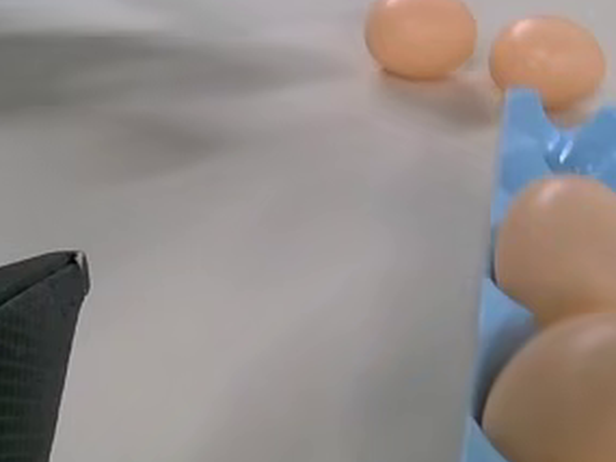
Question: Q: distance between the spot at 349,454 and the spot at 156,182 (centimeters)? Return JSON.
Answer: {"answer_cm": 13.2}

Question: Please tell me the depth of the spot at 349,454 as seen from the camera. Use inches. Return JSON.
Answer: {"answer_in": 8.3}

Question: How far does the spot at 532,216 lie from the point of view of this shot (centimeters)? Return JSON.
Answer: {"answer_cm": 20.5}

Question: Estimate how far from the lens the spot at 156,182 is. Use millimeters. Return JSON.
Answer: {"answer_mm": 301}

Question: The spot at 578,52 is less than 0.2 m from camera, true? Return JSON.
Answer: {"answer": false}

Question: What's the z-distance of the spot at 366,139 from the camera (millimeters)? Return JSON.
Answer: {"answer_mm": 344}

